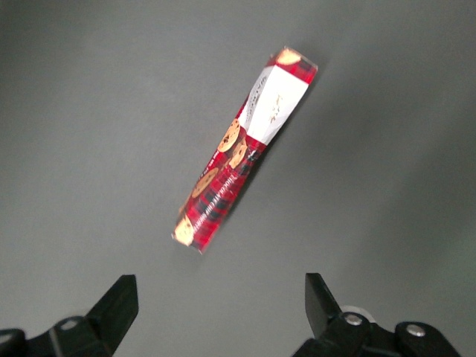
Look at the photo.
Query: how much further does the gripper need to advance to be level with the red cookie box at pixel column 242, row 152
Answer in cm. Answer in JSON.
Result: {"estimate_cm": 15.4}
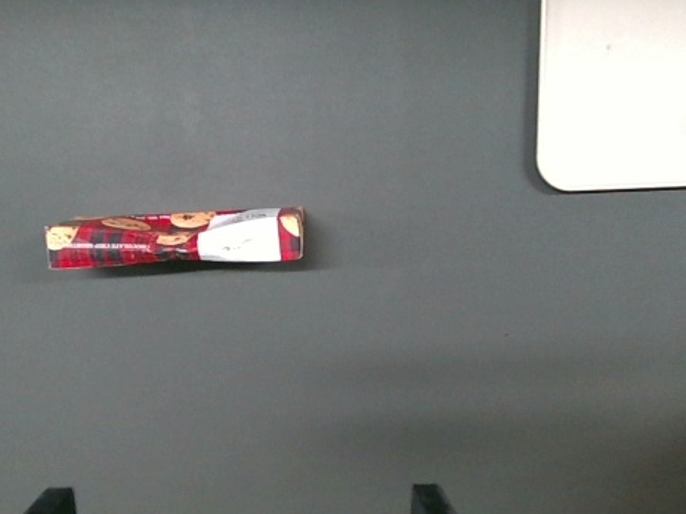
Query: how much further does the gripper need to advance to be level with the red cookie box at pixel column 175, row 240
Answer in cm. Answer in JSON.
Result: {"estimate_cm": 37.9}
